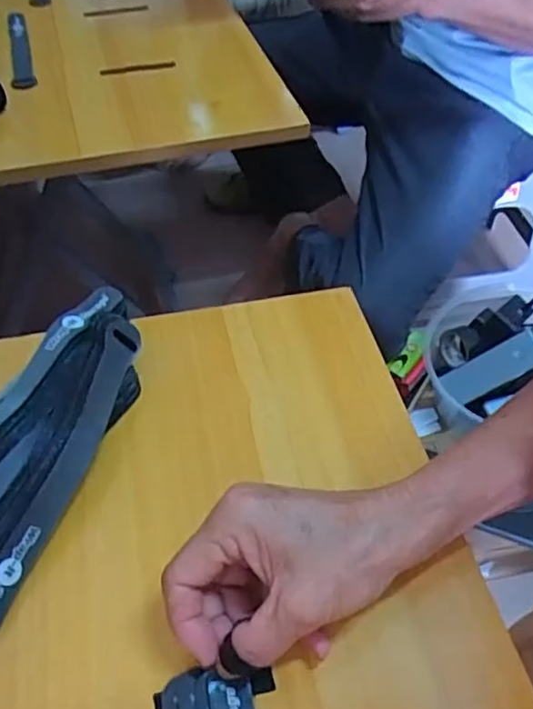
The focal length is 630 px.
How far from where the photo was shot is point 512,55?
0.793 metres

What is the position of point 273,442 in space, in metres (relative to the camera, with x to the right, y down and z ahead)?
(0.004, 0.052, 0.372)

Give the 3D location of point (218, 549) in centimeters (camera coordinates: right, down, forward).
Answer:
(-2.0, 8.3, 26.2)

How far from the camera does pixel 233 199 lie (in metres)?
1.168

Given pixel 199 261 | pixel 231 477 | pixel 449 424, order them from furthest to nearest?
pixel 199 261 > pixel 449 424 > pixel 231 477

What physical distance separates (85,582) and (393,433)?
0.193 m

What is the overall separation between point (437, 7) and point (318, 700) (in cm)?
75.0

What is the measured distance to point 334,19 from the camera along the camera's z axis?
766 mm

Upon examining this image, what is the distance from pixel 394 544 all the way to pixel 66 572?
16.7cm

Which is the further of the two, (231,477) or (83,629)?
(231,477)

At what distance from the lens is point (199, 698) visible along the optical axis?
0.887ft

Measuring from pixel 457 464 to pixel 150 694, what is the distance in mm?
173

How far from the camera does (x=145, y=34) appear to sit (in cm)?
78.6

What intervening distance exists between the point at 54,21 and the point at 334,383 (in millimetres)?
641

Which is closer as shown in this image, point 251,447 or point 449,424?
point 251,447

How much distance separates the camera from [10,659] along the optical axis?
0.285 metres

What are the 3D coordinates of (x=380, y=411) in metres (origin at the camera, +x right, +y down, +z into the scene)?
(0.071, 0.036, 0.392)

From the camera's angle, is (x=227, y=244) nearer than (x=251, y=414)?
No

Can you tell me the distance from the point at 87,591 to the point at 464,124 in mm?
779

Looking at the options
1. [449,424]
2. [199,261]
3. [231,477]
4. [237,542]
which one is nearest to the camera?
[237,542]

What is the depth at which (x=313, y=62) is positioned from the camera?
1046mm

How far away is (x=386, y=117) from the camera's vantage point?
33.82 inches

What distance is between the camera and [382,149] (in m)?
0.851
